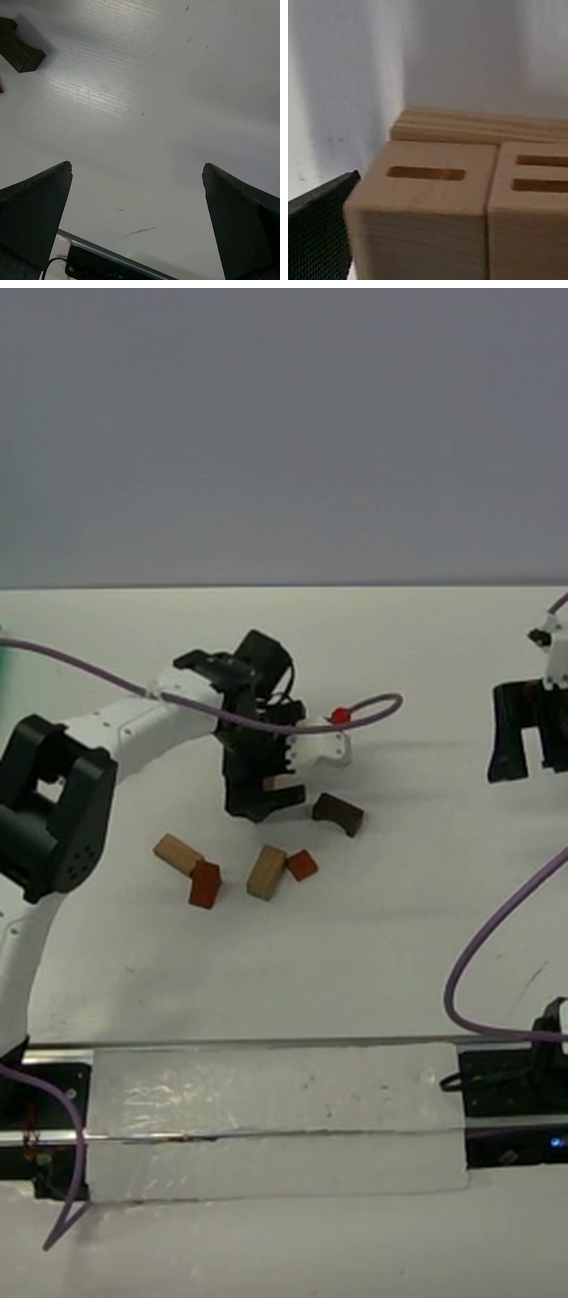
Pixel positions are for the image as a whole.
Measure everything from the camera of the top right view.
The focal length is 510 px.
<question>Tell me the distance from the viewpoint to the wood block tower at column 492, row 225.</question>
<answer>0.11 m</answer>
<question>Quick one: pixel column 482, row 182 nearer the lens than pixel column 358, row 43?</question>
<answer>yes</answer>
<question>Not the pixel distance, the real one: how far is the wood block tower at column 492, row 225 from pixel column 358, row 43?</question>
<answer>0.06 m</answer>
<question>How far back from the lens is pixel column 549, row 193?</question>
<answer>0.11 m</answer>
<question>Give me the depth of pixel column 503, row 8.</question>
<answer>0.13 m</answer>
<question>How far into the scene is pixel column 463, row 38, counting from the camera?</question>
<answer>0.13 m</answer>
